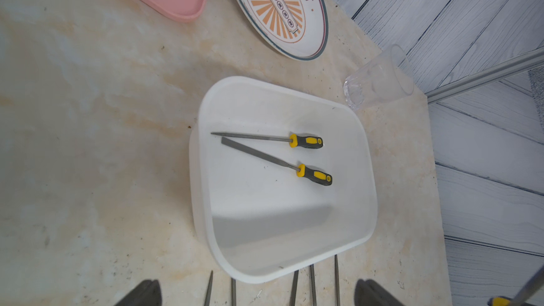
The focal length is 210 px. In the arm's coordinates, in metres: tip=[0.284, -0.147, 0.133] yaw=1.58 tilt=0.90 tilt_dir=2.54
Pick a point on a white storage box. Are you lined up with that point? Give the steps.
White storage box: pixel (272, 221)
Spot straight below the gripper: (171, 247)
Offset right in the image: about 0.118 m
Offset up in the image: about 0.019 m
Image right, in the arm's axes = (cos(yaw), sin(yaw)) = (cos(1.58), sin(1.58)) = (-0.009, 1.000)
Image up, in the arm's axes = (-sin(yaw), cos(yaw)) = (-1.000, -0.009)
Move = offset right * image right + offset up * image up = 0.118 * (-0.009, 1.000) + 0.019 * (-1.000, -0.009) = (-0.020, 0.118) m
New position = tip + move = (0.284, -0.147) + (-0.020, 0.118) = (0.264, -0.029) m
Length of the move = sqrt((-0.020)^2 + 0.118^2) = 0.120 m
Lined up (within 0.02 m)? 0.120 >= 0.02, so no
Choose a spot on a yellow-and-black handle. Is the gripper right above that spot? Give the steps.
Yellow-and-black handle: pixel (320, 177)
Spot straight below the gripper: (171, 247)
Offset right in the image: about 0.192 m
Offset up in the image: about 0.075 m
Image right, in the arm's axes = (cos(yaw), sin(yaw)) = (cos(1.58), sin(1.58)) = (-0.009, 1.000)
Image up, in the arm's axes = (-sin(yaw), cos(yaw)) = (-1.000, -0.009)
Move = offset right * image right + offset up * image up = 0.192 * (-0.009, 1.000) + 0.075 * (-1.000, -0.009) = (-0.077, 0.191) m
New position = tip + move = (0.284, -0.147) + (-0.077, 0.191) = (0.207, 0.044) m
Length of the move = sqrt((-0.077)^2 + 0.191^2) = 0.206 m
Lined up (within 0.02 m)? 0.206 >= 0.02, so no
